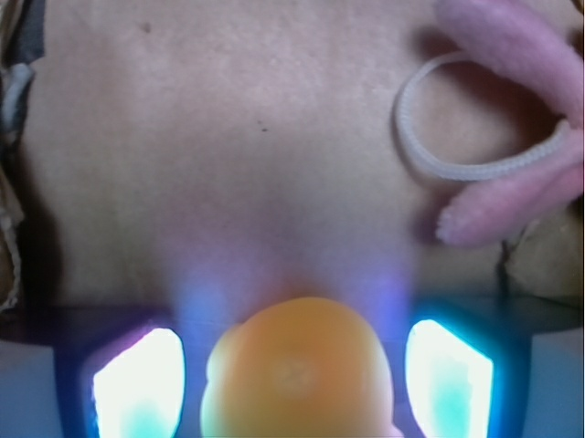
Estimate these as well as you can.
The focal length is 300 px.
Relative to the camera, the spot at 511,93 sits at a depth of 0.06 m.
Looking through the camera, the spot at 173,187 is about 0.07 m away.
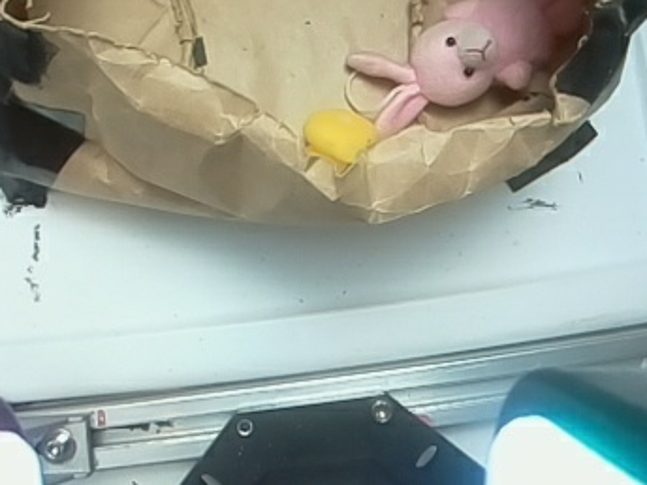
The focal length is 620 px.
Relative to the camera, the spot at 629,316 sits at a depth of 0.31 m.
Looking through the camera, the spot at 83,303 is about 0.28 m away.
